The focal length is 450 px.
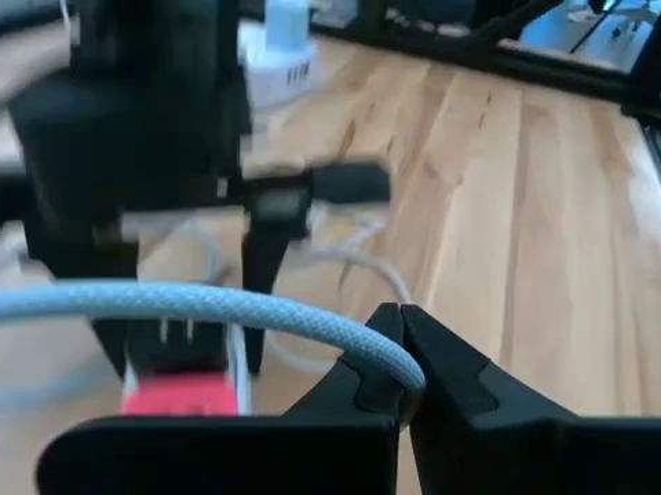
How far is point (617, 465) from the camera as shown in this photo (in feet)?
0.111

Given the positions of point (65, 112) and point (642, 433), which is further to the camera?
point (65, 112)

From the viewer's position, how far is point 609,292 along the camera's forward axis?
0.292 metres

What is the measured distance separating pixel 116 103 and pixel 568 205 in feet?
1.163

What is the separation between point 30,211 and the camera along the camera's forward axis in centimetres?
17.5

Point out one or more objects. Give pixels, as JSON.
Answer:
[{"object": "cable", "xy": [190, 310]}]

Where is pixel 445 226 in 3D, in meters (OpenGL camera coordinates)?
(0.087, 0.016, -0.333)

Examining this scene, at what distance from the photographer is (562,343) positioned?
25.7 cm

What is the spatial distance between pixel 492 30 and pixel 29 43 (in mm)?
547

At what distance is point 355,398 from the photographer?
0.062m

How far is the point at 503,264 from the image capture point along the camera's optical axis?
30.5cm

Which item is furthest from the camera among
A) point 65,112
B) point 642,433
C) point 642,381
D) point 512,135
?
point 512,135

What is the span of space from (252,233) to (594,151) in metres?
0.407

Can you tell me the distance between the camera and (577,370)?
24.3 centimetres

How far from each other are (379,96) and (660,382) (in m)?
0.378

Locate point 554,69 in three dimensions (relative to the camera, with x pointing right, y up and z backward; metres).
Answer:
(0.291, 0.232, -0.561)

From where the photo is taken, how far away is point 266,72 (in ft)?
1.414

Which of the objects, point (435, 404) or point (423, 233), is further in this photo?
point (423, 233)
